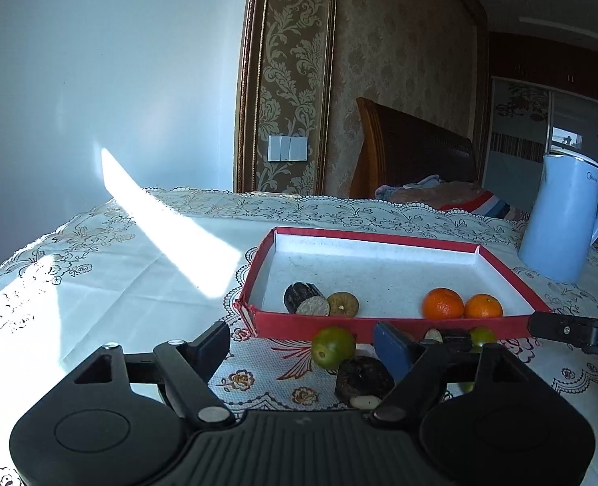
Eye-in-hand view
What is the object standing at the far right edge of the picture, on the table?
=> A light blue jug or kettle
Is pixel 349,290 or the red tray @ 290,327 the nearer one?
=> The red tray @ 290,327
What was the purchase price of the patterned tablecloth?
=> The photo cannot show its price.
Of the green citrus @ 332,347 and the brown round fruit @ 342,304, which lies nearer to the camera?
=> The green citrus
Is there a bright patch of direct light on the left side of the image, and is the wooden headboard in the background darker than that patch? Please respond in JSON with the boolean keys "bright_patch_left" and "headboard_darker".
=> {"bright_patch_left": true, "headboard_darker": true}
